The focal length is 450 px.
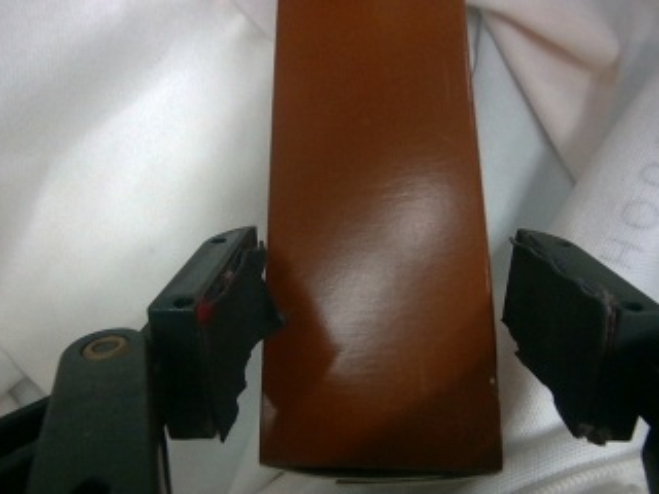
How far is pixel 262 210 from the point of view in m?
0.17

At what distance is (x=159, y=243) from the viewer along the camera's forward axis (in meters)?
0.16

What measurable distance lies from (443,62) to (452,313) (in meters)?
0.06

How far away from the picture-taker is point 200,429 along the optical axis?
0.07 m

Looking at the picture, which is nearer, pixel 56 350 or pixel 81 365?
pixel 81 365

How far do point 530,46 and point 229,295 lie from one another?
15.6cm

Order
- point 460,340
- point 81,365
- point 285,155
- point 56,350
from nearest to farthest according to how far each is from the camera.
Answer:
point 81,365 → point 460,340 → point 285,155 → point 56,350

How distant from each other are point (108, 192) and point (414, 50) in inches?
4.71

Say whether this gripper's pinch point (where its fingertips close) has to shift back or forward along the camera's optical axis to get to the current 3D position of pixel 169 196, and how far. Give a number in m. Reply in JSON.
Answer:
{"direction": "forward", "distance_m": 0.053}

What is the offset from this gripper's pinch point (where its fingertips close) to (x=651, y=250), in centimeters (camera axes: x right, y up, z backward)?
(7.3, 0.7, -0.3)

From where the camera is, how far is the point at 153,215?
0.17 meters

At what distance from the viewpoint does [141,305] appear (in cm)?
16.1

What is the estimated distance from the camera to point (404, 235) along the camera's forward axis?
0.10 m

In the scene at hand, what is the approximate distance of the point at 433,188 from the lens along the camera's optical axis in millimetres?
96

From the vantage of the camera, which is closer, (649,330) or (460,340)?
(649,330)

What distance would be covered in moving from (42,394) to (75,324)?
0.03 m

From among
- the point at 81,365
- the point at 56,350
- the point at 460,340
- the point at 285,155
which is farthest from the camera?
the point at 56,350

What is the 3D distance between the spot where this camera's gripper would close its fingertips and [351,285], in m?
0.02

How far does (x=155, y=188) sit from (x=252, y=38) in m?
0.07

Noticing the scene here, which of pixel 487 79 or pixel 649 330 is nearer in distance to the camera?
pixel 649 330

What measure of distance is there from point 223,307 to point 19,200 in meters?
0.12

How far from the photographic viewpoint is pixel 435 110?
0.351 feet

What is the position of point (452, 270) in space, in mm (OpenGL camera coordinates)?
(25, -5, -91)

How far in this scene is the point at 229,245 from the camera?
0.296ft

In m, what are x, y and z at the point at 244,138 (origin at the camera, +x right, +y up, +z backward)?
(-0.032, 0.041, -0.171)

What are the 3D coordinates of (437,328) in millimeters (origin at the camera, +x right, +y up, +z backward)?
(22, -16, -89)

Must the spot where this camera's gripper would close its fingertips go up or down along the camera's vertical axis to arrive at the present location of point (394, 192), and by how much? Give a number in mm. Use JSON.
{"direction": "up", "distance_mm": 20}
